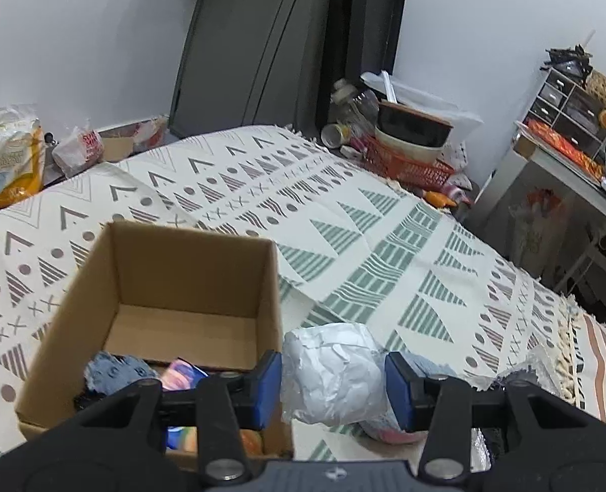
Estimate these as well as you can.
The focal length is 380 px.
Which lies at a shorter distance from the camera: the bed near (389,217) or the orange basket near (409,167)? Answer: The bed
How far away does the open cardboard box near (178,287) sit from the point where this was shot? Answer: 340 millimeters
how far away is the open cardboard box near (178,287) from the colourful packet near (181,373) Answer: 96 millimeters
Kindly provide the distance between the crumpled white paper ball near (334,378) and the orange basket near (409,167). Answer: 670 millimeters
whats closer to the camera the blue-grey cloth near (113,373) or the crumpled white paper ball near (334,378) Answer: The crumpled white paper ball
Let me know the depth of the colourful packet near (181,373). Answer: 267 millimeters
